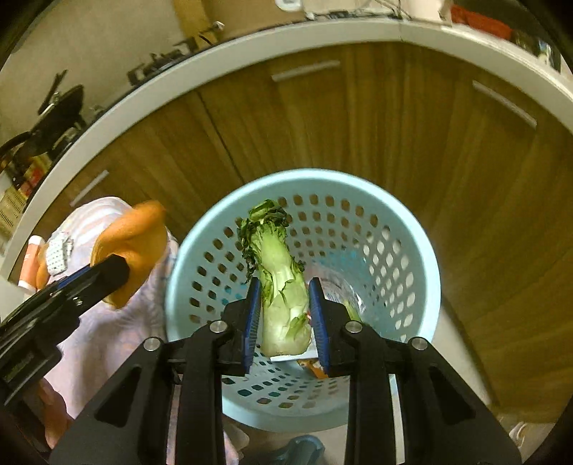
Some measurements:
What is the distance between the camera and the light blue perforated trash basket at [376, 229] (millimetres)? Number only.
237
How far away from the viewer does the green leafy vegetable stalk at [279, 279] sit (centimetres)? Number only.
11.3
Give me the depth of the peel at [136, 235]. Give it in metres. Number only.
0.109
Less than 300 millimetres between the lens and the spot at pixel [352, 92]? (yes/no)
No
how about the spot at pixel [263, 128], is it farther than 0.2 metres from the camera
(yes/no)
Yes
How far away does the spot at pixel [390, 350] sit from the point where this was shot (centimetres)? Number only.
6.8
